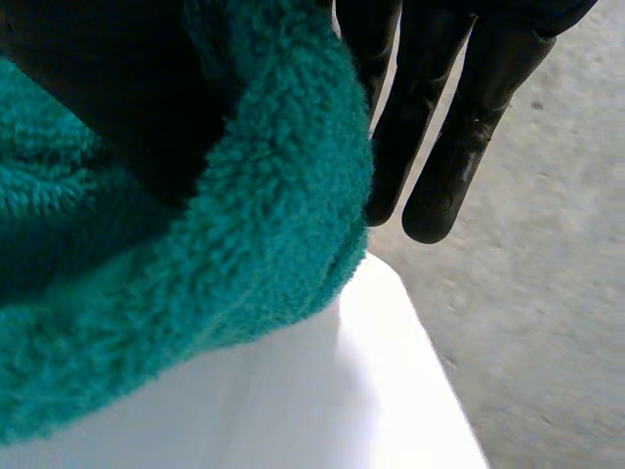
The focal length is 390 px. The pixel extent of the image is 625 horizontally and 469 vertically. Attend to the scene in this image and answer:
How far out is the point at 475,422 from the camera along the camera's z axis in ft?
1.808

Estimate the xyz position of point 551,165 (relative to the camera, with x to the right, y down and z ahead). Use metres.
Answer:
(0.288, -0.078, 0.453)

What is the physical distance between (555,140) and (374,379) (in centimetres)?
39.3

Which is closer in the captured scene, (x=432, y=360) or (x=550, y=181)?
(x=432, y=360)

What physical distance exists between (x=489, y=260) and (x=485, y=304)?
0.061 m

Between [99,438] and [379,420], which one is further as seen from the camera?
[379,420]

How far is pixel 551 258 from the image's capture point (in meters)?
0.482

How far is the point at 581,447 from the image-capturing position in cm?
54.9

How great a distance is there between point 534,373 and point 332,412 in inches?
18.78

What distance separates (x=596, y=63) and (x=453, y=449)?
1.482ft

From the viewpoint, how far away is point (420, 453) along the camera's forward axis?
171mm

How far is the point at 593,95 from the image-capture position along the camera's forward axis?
43.1cm

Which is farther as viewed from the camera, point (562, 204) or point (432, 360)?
point (562, 204)

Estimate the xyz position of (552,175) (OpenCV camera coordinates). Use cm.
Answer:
(29.1, -6.7, 45.6)

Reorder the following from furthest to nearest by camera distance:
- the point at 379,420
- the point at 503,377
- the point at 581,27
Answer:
1. the point at 503,377
2. the point at 581,27
3. the point at 379,420

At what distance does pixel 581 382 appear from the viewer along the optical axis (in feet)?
1.714

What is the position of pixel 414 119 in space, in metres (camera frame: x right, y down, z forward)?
(0.036, -0.038, 0.132)

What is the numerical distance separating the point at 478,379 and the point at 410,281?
0.176m

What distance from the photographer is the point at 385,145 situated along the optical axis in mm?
132

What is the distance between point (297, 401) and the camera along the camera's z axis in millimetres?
167

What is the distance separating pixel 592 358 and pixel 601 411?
8.8 cm

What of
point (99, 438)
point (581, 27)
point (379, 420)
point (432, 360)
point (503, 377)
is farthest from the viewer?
point (503, 377)

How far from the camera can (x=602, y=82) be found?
16.82 inches
